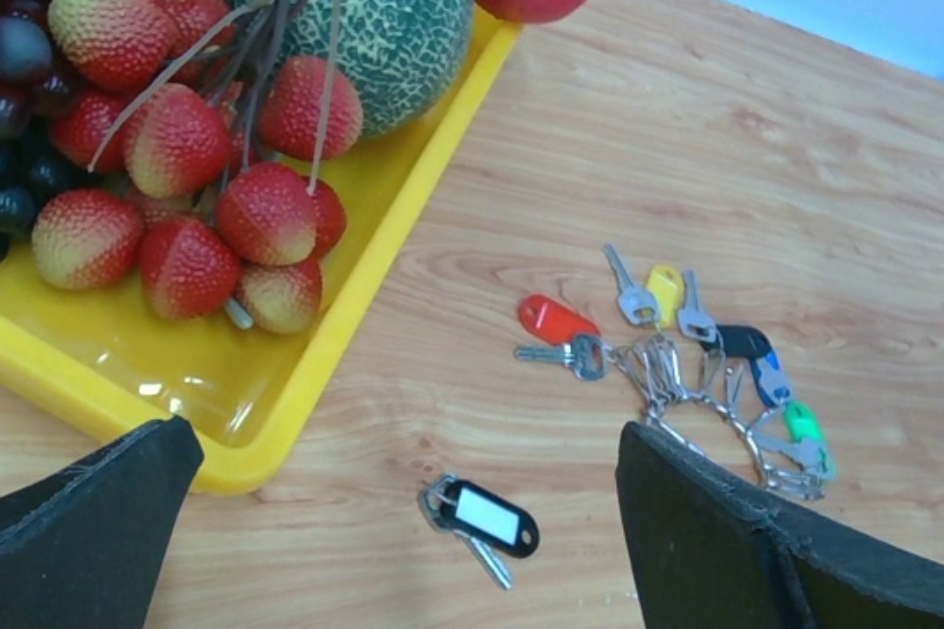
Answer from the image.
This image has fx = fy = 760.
From the wrist camera, does the red tag show up left or right of the gripper?
Answer: Right.
How far off are the gripper fingertips from the blue-tagged key @ (775, 392)?
Answer: 364 millimetres.
Compute the distance along the gripper's forward axis from the finger tips to the red tag.
Answer: 177 millimetres.
